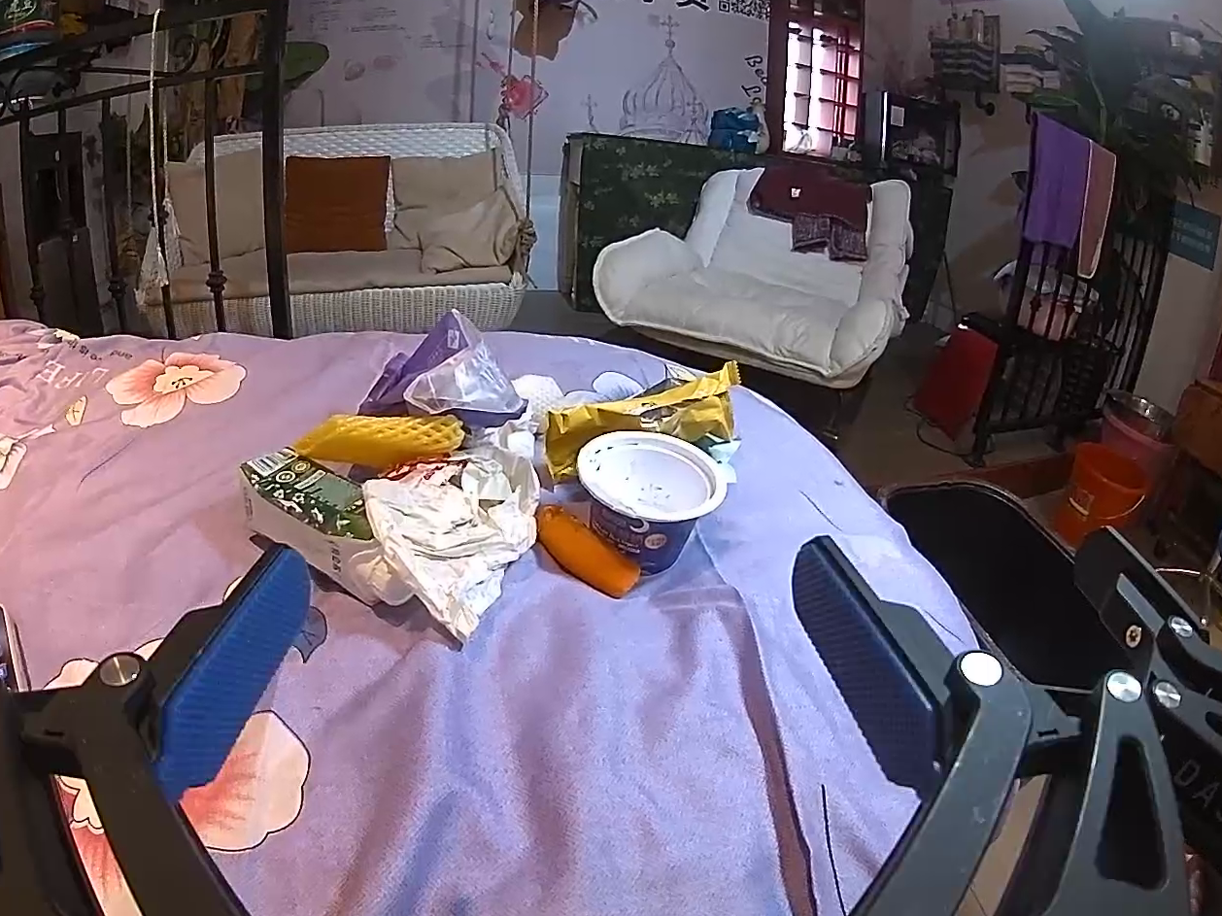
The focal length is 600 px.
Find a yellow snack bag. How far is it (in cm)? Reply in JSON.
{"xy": [640, 412], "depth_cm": 40.0}
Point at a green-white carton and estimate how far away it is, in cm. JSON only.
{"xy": [300, 504], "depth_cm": 30.7}
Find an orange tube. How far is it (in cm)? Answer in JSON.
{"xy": [587, 550], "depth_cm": 33.0}
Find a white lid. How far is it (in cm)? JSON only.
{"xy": [650, 499], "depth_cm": 32.7}
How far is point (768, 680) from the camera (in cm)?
24.8
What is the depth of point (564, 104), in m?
2.524
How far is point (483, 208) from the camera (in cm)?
171.2
